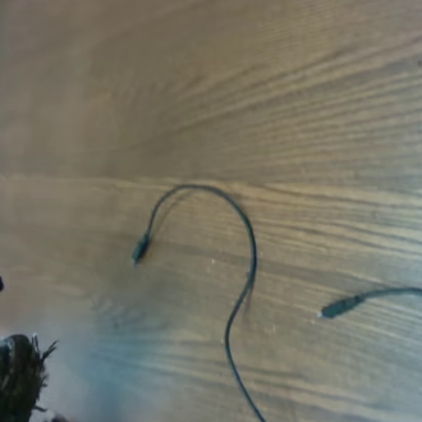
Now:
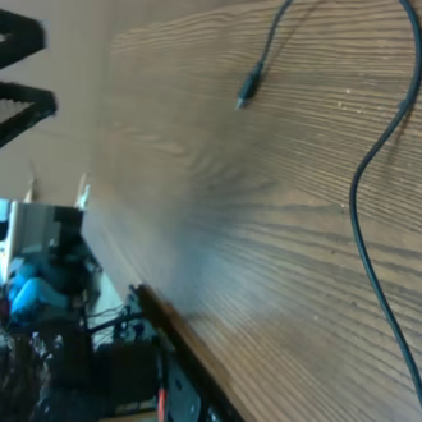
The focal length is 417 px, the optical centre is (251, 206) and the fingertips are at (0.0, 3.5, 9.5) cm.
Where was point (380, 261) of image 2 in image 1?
[251, 379]
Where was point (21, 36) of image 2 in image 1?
out of view
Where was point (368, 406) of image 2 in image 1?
out of view
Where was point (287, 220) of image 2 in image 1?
[184, 352]
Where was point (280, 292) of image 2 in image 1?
[186, 408]
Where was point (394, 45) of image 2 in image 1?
[237, 235]
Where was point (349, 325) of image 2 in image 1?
out of view
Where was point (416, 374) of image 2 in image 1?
out of view
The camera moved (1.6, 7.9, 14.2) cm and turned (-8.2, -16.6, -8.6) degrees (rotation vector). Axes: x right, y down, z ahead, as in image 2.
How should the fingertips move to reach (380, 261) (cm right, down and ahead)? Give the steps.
Same point in image 1: (251, 379)
Lens distortion: small
Corrected for the turn = (251, 379) rotated by (8.2, 16.6, 8.6) degrees = (350, 324)
Disparity in y = 324 - 261 = 63 px
Pixels from centre = 324 - 206 = 118 px
Depth = (focal length * move down - pixels from centre * move ahead) / disparity = (417 * 7.9 - 118 * 14.2) / 63 = (3294.3 - 1675.6) / 63 = 1618.7 / 63 = 25.7 cm
Right of the camera = (x - centre x) * depth / focal length = (380 - 251) * 25.7 / 417 = 8.0 cm
Down from the camera = (y - centre y) * depth / focal length = (261 - 206) * 25.7 / 417 = 3.4 cm
From the fingertips = (right, down, depth) - fingertips = (8.0, 3.4, 25.7) - (0.0, 3.5, 9.5) = (8.0, -0.1, 16.2) cm
Would closing now pinch that exact spot? no
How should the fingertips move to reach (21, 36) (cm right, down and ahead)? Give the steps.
Same point in image 1: out of view, so can't triangulate
Depth ≈ 21.4 cm
Right of the camera = (x - centre x) * depth / focal length = (21 - 251) * 21.4 / 417 = -11.8 cm
Down from the camera = (y - centre y) * depth / focal length = (36 - 206) * 21.4 / 417 = -8.7 cm
From the fingertips = (right, down, depth) - fingertips = (-11.8, -8.7, 21.4) - (0.0, 3.5, 9.5) = (-11.8, -12.2, 11.9) cm
Would closing now pinch that exact spot? no
